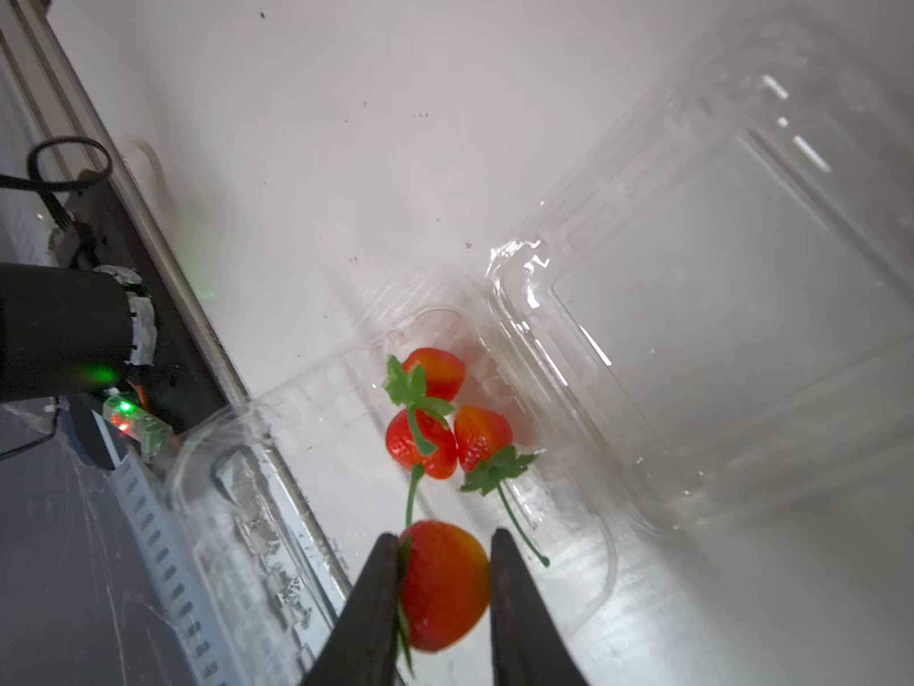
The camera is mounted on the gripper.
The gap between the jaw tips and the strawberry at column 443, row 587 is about 0.6in.
